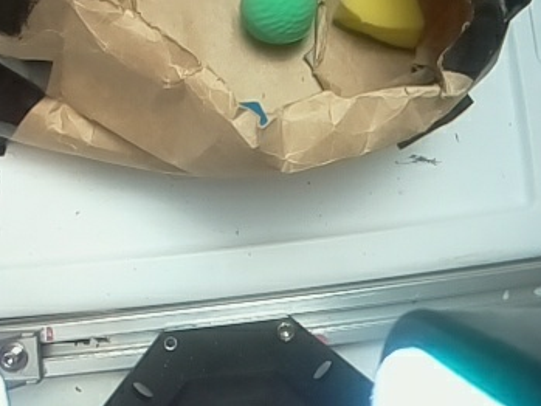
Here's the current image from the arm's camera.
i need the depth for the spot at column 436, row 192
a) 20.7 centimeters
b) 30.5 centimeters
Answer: b
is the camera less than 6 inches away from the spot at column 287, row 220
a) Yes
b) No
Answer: b
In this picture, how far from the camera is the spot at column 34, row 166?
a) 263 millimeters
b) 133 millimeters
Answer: a
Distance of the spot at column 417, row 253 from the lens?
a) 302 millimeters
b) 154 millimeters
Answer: a
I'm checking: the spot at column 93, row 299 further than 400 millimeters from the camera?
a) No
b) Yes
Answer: a
